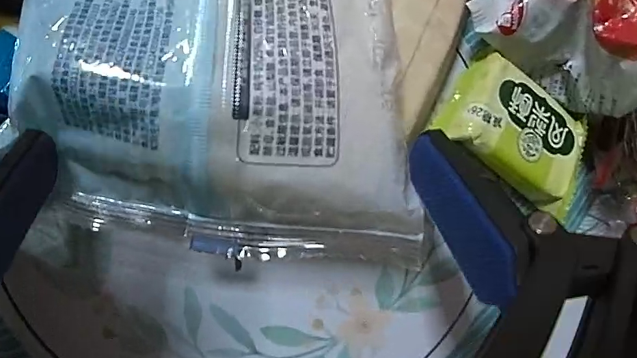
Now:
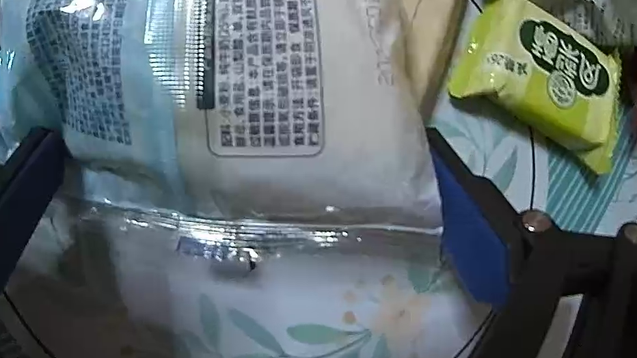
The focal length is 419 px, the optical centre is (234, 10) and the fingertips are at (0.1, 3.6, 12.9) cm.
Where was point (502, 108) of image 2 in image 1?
[474, 155]
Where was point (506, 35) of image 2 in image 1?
[487, 91]
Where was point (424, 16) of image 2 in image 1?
[419, 62]
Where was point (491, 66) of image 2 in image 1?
[470, 116]
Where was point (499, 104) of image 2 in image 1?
[473, 150]
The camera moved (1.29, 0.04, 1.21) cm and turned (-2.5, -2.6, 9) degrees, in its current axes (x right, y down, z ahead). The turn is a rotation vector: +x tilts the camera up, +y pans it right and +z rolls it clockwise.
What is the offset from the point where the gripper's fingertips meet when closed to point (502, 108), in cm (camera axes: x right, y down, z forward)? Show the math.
Match in image 1: (474, 155)
Lens distortion: too large to triangulate
Estimated depth ≈ 12.3 cm
Right of the camera ≈ 9.4 cm
Down from the camera ≈ 3.4 cm
Offset = (right, down, depth) - fingertips = (9.4, 3.4, 12.3) - (0.1, 3.6, 12.9) = (9.3, -0.2, -0.6) cm
If I closed now, would that point be between the fingertips? no
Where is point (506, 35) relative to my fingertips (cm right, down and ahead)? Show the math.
Match in image 1: (487, 91)
Lens distortion: too large to triangulate
Estimated depth ≈ 11.8 cm
Right of the camera ≈ 9.0 cm
Down from the camera ≈ 0.8 cm
Offset = (right, down, depth) - fingertips = (9.0, 0.8, 11.8) - (0.1, 3.6, 12.9) = (8.9, -2.8, -1.1) cm
If I closed now, would that point be between the fingertips? no
